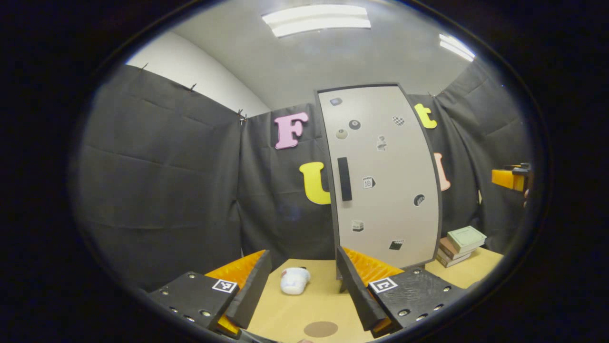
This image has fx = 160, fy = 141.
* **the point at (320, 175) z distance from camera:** 103 centimetres
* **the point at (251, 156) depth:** 123 centimetres
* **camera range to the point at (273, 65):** 184 centimetres
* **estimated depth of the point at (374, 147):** 46 centimetres
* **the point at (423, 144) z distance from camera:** 38 centimetres
